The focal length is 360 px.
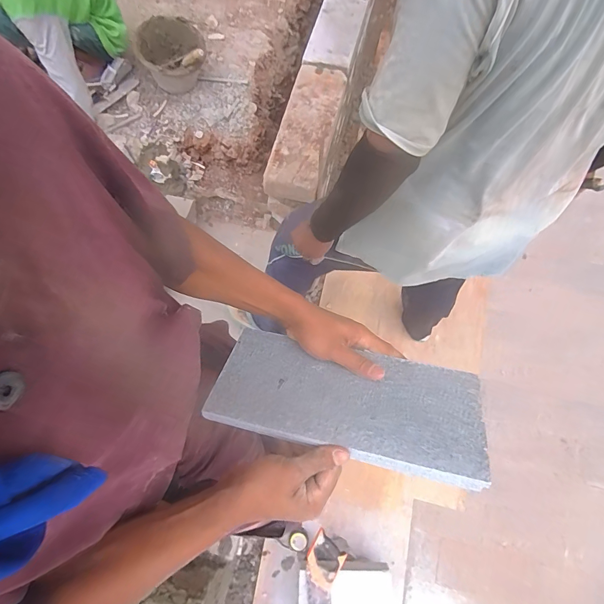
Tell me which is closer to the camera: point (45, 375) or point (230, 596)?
point (45, 375)

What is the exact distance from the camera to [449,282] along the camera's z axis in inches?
43.98

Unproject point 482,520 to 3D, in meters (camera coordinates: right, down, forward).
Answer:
(0.659, 0.799, 1.354)

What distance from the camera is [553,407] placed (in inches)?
56.23

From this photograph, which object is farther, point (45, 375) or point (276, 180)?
point (276, 180)

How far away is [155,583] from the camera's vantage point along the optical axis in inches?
12.71

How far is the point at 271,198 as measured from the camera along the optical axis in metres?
1.421

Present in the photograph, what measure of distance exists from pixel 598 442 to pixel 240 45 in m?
2.218

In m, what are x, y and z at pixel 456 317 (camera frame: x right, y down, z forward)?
(0.639, 0.062, 1.516)

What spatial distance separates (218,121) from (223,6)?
71.4cm

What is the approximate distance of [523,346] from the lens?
1504 millimetres

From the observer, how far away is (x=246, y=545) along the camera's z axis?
1.349 m

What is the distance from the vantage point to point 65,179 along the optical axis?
0.245 m

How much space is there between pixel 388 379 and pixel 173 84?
1608 millimetres

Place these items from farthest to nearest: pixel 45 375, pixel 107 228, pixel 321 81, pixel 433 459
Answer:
pixel 321 81, pixel 433 459, pixel 107 228, pixel 45 375

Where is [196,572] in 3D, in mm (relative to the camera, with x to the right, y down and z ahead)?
(-287, 733, 992)

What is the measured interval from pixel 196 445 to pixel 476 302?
138.6cm

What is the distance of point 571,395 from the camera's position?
1.438m

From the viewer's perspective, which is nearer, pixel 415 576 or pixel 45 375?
pixel 45 375

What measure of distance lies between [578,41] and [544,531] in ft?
5.095

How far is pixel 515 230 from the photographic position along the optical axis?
66.8cm

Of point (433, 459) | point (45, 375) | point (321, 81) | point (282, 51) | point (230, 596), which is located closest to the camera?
point (45, 375)

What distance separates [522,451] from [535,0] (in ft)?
4.839
